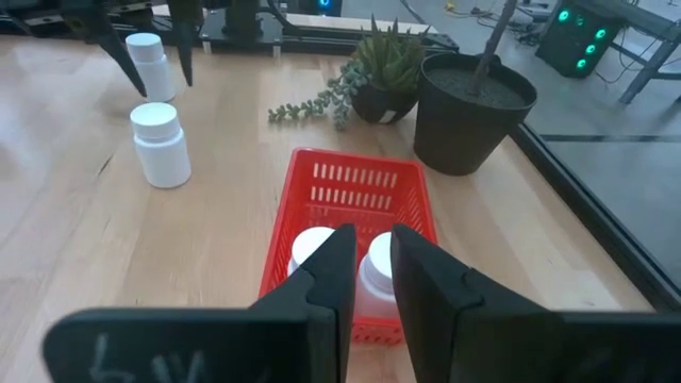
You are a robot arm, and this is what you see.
1. In this shot, which object is closer to the gripper's fingertips, the white cap seen at (x=145, y=47) or the red basket seen at (x=363, y=190)?
(A) the white cap
(B) the red basket
(B)
2. Between the small succulent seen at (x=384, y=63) and the black pot seen at (x=462, y=127), which sits farther from the robot's fingertips?
(A) the black pot
(B) the small succulent
(B)
